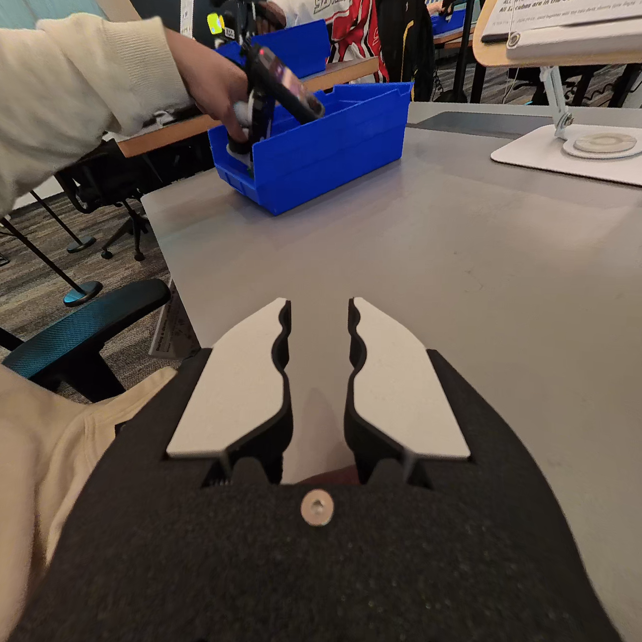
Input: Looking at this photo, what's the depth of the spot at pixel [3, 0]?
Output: 2.838 meters
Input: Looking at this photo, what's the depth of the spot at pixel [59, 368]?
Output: 0.348 meters
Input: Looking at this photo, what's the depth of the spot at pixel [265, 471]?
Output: 0.171 meters
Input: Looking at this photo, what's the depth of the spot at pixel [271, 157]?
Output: 0.359 meters
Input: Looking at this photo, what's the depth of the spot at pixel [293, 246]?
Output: 0.352 meters
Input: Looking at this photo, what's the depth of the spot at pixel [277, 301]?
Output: 0.119 meters
